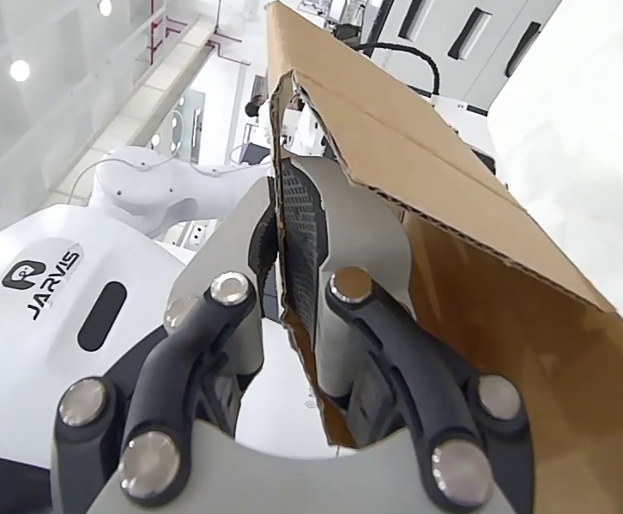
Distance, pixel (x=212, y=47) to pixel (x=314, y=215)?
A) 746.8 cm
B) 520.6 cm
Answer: A
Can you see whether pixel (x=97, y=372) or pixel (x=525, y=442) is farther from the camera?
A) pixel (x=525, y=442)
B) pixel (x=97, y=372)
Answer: B
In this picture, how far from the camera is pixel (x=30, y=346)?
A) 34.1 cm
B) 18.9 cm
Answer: A
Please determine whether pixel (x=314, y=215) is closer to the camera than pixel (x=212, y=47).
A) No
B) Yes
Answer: B
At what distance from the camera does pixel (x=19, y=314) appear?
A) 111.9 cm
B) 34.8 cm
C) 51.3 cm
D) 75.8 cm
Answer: B
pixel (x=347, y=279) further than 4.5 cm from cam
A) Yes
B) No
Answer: A
